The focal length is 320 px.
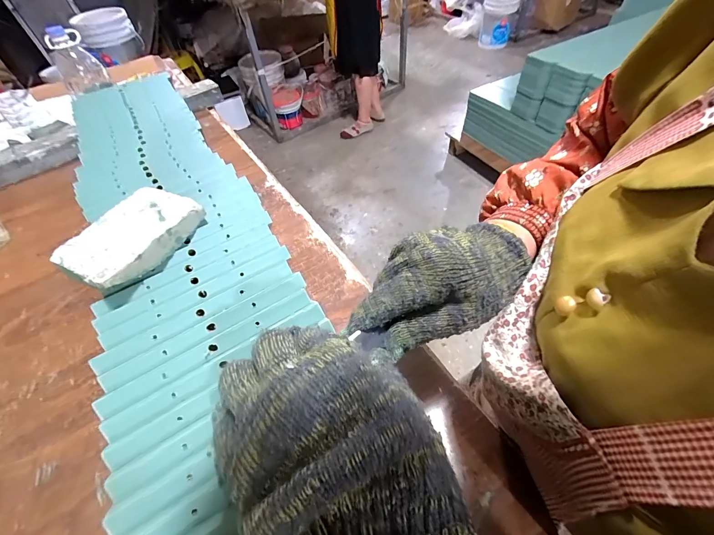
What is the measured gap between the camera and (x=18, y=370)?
14.05 inches

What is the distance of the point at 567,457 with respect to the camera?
0.172 m

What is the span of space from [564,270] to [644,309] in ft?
0.149

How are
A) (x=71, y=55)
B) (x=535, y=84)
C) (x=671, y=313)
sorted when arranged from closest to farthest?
(x=671, y=313), (x=71, y=55), (x=535, y=84)

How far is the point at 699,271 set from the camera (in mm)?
133

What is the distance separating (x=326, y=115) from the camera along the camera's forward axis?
218.6 centimetres

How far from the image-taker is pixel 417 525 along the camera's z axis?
105 millimetres

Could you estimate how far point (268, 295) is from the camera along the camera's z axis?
237 millimetres

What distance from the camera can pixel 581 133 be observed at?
0.267 meters

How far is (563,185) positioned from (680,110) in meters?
0.083

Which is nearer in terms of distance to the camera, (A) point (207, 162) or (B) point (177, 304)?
(B) point (177, 304)

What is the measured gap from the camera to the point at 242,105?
211.1 centimetres

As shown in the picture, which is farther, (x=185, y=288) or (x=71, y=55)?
(x=71, y=55)

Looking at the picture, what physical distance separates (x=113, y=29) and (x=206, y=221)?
229.9 cm

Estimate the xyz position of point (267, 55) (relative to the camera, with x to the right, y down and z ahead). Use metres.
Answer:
(-0.554, -1.315, 1.975)

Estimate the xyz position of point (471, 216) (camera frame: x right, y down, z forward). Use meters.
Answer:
(0.573, -0.253, 1.591)

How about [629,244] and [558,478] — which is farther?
[558,478]

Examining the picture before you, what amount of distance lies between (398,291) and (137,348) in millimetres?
181

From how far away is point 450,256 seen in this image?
203 millimetres

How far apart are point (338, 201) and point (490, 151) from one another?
0.844 m

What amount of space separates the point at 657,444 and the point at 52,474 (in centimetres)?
44.0

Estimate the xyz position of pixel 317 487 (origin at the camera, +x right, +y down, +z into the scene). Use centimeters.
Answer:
(-1.3, 7.0, 10.2)

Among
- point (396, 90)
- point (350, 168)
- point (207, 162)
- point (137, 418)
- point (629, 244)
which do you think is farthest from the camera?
point (396, 90)
